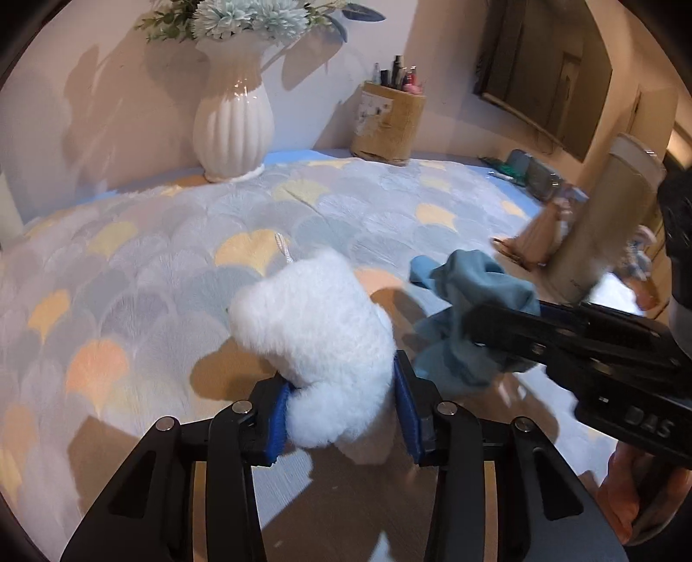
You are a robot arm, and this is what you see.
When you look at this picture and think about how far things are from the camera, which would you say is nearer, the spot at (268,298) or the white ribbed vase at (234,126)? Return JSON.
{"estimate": "spot at (268,298)"}
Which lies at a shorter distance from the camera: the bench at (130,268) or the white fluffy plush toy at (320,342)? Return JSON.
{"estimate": "white fluffy plush toy"}
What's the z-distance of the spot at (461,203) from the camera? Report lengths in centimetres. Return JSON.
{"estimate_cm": 30.3}
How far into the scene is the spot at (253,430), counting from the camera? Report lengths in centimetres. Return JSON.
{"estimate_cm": 6.9}
